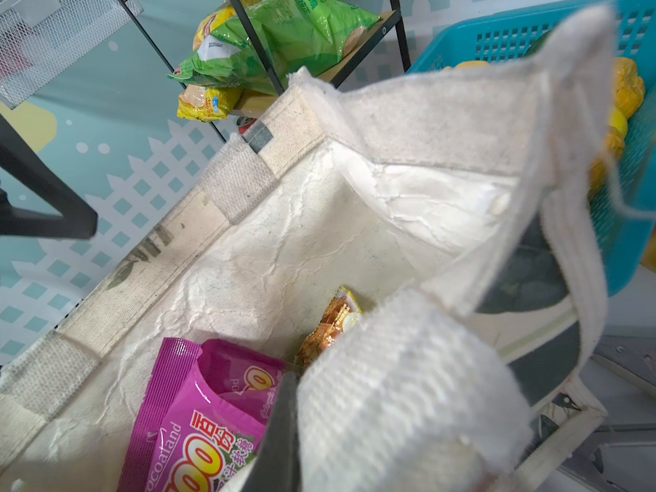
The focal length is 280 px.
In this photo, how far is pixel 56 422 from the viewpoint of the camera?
0.154 meters

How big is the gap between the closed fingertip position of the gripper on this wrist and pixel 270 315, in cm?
11.7

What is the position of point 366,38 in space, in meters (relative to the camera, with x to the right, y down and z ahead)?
(0.045, -0.232, 0.325)

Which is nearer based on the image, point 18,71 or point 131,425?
point 131,425

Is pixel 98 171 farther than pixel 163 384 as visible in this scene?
Yes

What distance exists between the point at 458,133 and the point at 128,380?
8.63 inches

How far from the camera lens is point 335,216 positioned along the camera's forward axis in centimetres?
18.3

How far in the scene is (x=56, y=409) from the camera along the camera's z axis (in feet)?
0.497

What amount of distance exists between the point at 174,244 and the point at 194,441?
0.113 meters

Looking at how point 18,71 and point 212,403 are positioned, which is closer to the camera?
point 212,403

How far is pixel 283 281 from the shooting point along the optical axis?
20.1cm

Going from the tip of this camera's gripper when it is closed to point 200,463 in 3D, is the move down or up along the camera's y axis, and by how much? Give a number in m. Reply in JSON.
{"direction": "down", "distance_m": 0.077}

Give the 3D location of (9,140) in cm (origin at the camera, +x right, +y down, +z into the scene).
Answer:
(-16.1, -5.0, 12.3)

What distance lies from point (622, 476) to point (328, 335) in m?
0.206

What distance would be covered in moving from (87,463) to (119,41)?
680mm

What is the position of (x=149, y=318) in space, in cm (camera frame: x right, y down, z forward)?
(-11.6, 4.4, 17.0)

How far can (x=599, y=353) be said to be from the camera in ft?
0.757

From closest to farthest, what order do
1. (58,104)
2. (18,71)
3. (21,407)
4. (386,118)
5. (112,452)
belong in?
(386,118) → (21,407) → (112,452) → (18,71) → (58,104)

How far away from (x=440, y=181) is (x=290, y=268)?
0.131m

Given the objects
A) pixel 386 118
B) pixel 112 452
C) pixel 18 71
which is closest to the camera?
pixel 386 118

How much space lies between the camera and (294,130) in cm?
14.7

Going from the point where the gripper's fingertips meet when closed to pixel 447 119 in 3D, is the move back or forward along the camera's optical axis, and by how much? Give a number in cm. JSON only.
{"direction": "back", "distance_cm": 2.1}

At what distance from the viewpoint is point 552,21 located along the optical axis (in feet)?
1.141

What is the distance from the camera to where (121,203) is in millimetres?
603

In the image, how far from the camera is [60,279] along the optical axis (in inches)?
22.22

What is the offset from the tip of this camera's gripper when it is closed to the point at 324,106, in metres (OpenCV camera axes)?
(0.008, -0.107, 0.030)

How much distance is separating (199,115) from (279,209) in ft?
1.094
